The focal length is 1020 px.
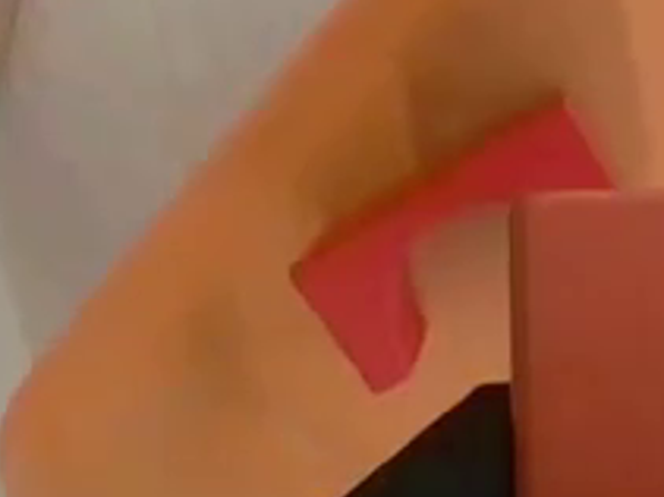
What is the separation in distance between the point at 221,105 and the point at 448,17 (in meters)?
0.051

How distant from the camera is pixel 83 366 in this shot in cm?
17.9

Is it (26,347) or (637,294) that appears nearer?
(637,294)

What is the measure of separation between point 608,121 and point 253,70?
0.243 feet

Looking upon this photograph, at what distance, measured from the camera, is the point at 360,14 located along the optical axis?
212mm

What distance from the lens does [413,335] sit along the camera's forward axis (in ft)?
0.657

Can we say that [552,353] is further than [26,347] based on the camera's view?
No

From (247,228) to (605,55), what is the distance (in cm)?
8.3

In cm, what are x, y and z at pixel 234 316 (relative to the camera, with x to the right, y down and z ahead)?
(-2.0, 1.5, 23.2)

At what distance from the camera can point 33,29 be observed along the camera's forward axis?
0.741 feet

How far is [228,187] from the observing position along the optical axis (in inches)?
8.81

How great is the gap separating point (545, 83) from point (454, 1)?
0.025 metres

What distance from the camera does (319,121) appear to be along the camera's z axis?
218 millimetres

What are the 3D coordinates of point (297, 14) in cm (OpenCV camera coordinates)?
(-0.6, -4.8, 21.5)

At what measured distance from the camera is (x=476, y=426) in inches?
3.60

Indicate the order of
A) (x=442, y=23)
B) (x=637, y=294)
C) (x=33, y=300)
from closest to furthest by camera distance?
(x=637, y=294) → (x=442, y=23) → (x=33, y=300)

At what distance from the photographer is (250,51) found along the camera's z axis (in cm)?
21.9

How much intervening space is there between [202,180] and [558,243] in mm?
142

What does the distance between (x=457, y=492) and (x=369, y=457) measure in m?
0.159

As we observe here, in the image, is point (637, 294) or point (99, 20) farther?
point (99, 20)

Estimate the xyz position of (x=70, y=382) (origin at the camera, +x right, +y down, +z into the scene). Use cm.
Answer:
(-4.1, 2.2, 17.8)

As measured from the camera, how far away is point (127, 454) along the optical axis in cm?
18.3

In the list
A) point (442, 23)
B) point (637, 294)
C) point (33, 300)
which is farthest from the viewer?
point (33, 300)
